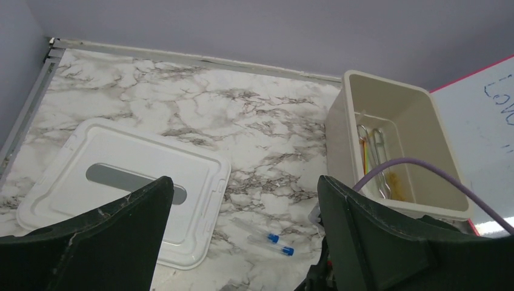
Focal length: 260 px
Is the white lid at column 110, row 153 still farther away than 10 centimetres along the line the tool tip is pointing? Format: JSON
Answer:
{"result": true}
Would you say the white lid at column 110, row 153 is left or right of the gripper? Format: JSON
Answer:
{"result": "left"}
